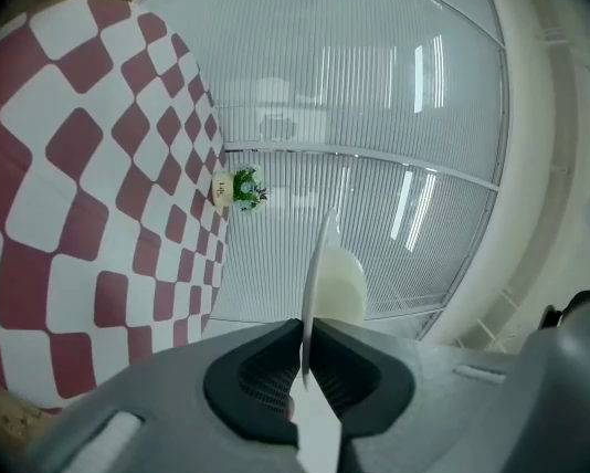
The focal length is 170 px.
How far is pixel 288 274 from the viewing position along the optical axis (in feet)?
3.01

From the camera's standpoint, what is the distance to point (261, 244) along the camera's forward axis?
834 millimetres

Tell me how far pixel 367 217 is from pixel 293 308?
0.73m

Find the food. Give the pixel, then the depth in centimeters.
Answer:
[340, 286], 11.8 centimeters

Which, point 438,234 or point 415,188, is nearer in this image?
point 415,188

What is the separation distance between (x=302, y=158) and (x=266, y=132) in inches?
7.31

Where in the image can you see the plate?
(315, 273)

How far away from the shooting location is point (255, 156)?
2.158 feet

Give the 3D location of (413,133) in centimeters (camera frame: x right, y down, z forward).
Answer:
(55.8, -50.0, 61.3)

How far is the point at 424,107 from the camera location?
0.56 metres

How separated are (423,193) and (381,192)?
26.1 centimetres

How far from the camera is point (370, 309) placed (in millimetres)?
1079

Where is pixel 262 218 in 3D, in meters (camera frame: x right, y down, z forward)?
(-0.153, -0.086, 0.775)

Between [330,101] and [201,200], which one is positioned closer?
[201,200]

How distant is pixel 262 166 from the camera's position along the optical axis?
67.9 cm

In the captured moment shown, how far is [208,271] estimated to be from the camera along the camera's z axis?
0.53 metres

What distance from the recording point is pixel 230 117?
0.59m

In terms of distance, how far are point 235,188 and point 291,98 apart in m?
0.44

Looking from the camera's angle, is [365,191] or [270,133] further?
[365,191]
